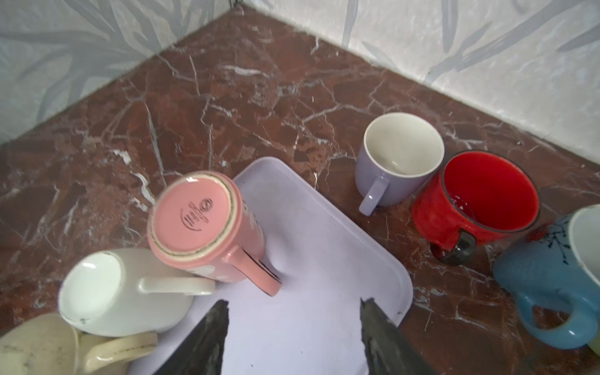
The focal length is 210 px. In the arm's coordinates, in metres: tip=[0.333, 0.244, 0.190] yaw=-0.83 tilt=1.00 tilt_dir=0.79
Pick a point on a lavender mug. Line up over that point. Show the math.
Lavender mug: pixel (401, 155)
Where the gripper would land: (301, 317)
Error right in the image ≈ 0.140 m
Error up in the image ≈ 0.177 m
Image right, in the arm's axes = (cos(yaw), sin(yaw)) = (cos(-0.83), sin(-0.83)) = (0.675, -0.738)
Image up, in the arm's axes = (-sin(yaw), cos(yaw)) = (0.738, 0.675)
Move = error right × image right + error up × image up = 0.140 × (0.675, -0.738) + 0.177 × (0.738, 0.675) = (0.225, 0.016) m
New position = tip + move = (0.333, 0.244) + (0.225, 0.016) = (0.558, 0.260) m
Length of the move = √(0.225² + 0.016²) = 0.226 m
Lined up before moving (within 0.02 m)? 0.226 ≥ 0.02, so no
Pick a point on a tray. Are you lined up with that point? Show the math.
Tray: pixel (294, 332)
Where the gripper would land: (301, 317)
Error right in the image ≈ -0.009 m
Error up in the image ≈ -0.014 m
Image right, in the arm's axes = (cos(yaw), sin(yaw)) = (cos(-0.83), sin(-0.83)) = (0.675, -0.738)
Image up, in the arm's axes = (-sin(yaw), cos(yaw)) = (0.738, 0.675)
Move = error right × image right + error up × image up = -0.009 × (0.675, -0.738) + (-0.014) × (0.738, 0.675) = (-0.016, -0.003) m
New position = tip + move = (0.333, 0.244) + (-0.016, -0.003) = (0.317, 0.241) m
Length of the move = √((-0.016)² + (-0.003)²) = 0.016 m
Lined up (within 0.02 m)? 0.016 < 0.02, so yes
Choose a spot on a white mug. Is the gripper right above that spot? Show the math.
White mug: pixel (123, 294)
Where the gripper would land: (301, 317)
Error right in the image ≈ -0.146 m
Error up in the image ≈ 0.014 m
Image right, in the arm's axes = (cos(yaw), sin(yaw)) = (cos(-0.83), sin(-0.83)) = (0.675, -0.738)
Image up, in the arm's axes = (-sin(yaw), cos(yaw)) = (0.738, 0.675)
Move = error right × image right + error up × image up = -0.146 × (0.675, -0.738) + 0.014 × (0.738, 0.675) = (-0.088, 0.117) m
New position = tip + move = (0.333, 0.244) + (-0.088, 0.117) = (0.245, 0.361) m
Length of the move = √((-0.088)² + 0.117²) = 0.146 m
Lined up (within 0.02 m)? 0.146 ≥ 0.02, so no
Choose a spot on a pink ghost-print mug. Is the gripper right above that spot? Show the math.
Pink ghost-print mug: pixel (205, 232)
Where the gripper would land: (301, 317)
Error right in the image ≈ -0.078 m
Error up in the image ≈ 0.057 m
Image right, in the arm's axes = (cos(yaw), sin(yaw)) = (cos(-0.83), sin(-0.83)) = (0.675, -0.738)
Image up, in the arm's axes = (-sin(yaw), cos(yaw)) = (0.738, 0.675)
Move = error right × image right + error up × image up = -0.078 × (0.675, -0.738) + 0.057 × (0.738, 0.675) = (-0.011, 0.096) m
New position = tip + move = (0.333, 0.244) + (-0.011, 0.096) = (0.322, 0.340) m
Length of the move = √((-0.011)² + 0.096²) = 0.097 m
Lined up (within 0.02 m)? 0.097 ≥ 0.02, so no
